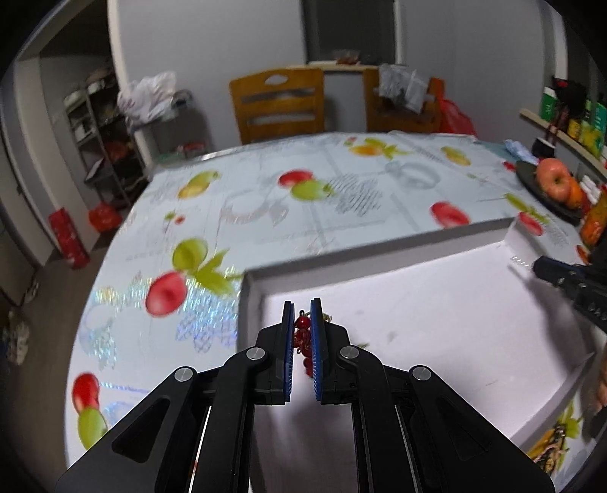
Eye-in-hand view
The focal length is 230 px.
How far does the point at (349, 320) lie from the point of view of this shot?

16.9 cm

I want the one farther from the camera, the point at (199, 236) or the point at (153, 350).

The point at (199, 236)

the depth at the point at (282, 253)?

22.8 cm

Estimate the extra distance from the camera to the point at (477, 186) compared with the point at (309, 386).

16.1 cm

